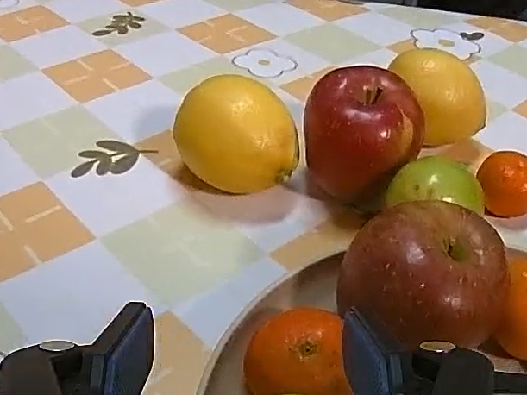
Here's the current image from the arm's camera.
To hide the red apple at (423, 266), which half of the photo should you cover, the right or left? right
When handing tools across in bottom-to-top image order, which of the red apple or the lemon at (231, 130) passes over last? the lemon
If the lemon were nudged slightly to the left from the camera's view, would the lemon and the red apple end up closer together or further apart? further apart
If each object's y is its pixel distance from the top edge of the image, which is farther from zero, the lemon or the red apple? the red apple
